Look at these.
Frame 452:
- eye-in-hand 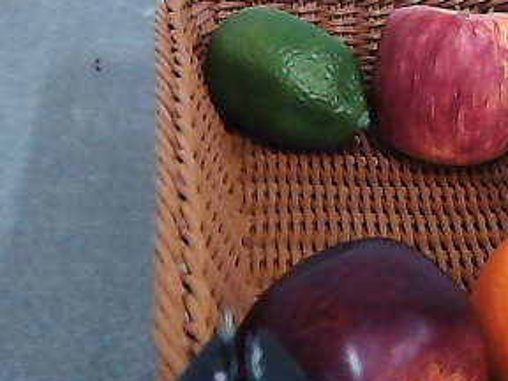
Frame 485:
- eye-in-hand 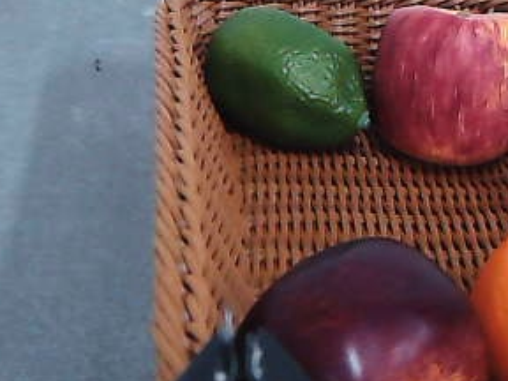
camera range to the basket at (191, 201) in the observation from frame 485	24.6 cm
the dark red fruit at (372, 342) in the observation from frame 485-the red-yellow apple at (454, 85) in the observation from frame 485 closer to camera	the dark red fruit
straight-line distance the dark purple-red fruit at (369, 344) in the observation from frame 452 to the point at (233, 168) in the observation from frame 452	16.5 cm
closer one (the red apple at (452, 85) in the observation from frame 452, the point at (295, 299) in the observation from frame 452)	the point at (295, 299) in the observation from frame 452
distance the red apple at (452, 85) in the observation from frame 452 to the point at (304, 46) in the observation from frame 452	6.6 cm
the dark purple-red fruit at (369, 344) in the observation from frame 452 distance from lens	20.1 cm
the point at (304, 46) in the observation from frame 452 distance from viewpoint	35.2 cm
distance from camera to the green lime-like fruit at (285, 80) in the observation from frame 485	34.8 cm
